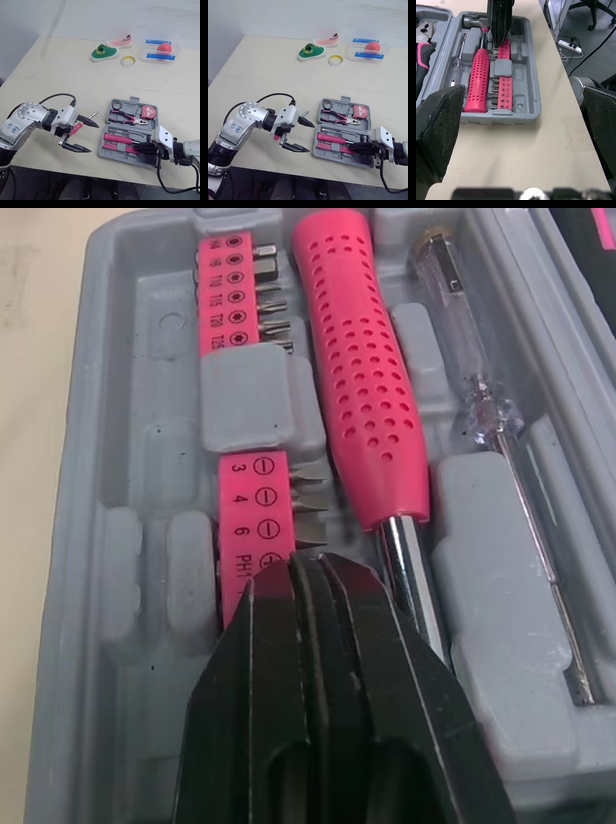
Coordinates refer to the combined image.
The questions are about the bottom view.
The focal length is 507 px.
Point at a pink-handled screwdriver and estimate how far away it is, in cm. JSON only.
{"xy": [361, 376], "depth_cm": 11.1}
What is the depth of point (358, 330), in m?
0.12
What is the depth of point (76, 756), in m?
0.09
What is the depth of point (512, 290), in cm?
11.9
